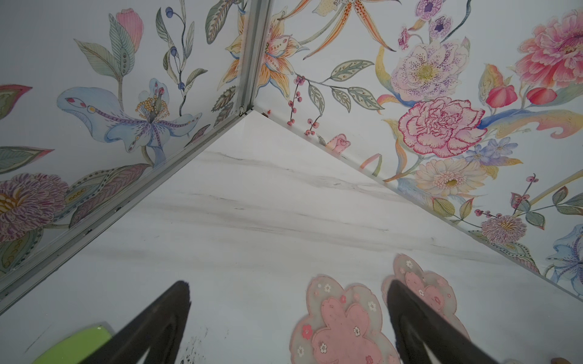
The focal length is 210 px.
Question: How should I move, left or right, to get my gripper in line with the pink flower coaster at (339, 335)?
Answer: right

Question: To aim straight at the pink flower coaster at (339, 335), how far up or down in the gripper's own frame should the gripper travel, in millimetres? Roughly is fine. Just the number. Use signs: + is down.
Answer: 213

Question: Quick check: fingertips to the pink flower coaster at (339, 335), along the approach axis, how far, in millimetres? Roughly is fine. Just the number.
Answer: 94

